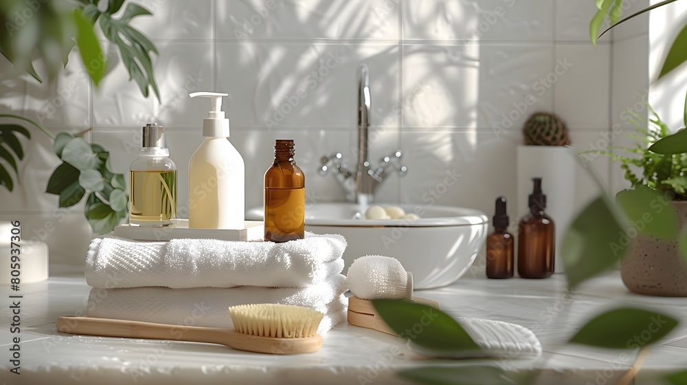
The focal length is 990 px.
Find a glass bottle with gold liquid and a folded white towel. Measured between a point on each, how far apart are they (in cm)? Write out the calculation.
Glass bottle with gold liquid: at (152, 182), depth ≈ 126.6 cm
Folded white towel: at (213, 263), depth ≈ 117.7 cm
Offset in the image plane ≈ 13.1 cm
Depth offset = 126.6 - 117.7 = 8.9 cm
Straight-line distance = √(offset in the image plane² + depth offset²) = √(13.1² + 8.9²) = 15.8 cm
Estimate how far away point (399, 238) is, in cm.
147.1
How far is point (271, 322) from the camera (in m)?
1.12
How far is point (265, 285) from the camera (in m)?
1.20
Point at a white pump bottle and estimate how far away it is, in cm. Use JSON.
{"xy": [216, 174], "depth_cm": 124.6}
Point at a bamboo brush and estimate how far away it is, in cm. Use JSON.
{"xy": [244, 337], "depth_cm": 114.0}
